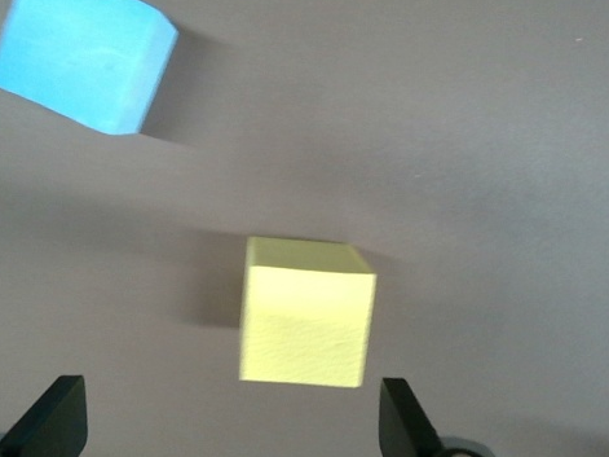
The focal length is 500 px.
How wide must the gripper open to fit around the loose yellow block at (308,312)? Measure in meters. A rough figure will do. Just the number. 0.06
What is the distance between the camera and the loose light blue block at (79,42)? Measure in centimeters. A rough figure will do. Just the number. 22
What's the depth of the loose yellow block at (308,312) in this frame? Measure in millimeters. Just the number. 245
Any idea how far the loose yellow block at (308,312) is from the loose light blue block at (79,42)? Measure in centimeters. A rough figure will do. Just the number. 16
